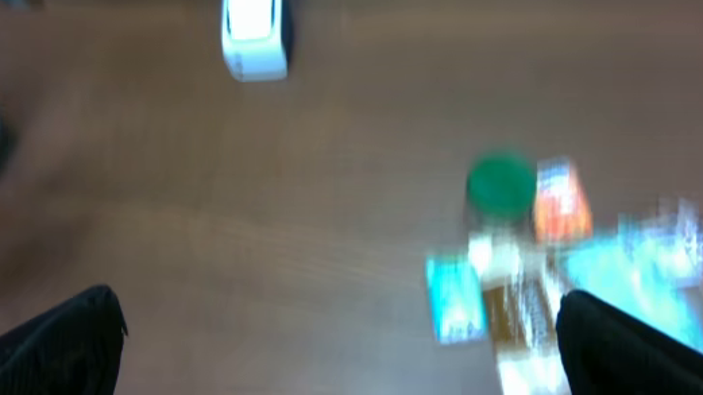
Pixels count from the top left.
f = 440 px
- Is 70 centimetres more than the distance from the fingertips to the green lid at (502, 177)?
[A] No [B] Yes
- [B] Yes
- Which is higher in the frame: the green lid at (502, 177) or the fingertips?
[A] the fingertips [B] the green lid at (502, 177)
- [B] the green lid at (502, 177)
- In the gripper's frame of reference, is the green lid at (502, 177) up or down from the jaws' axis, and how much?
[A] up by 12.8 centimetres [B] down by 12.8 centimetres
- [B] down by 12.8 centimetres
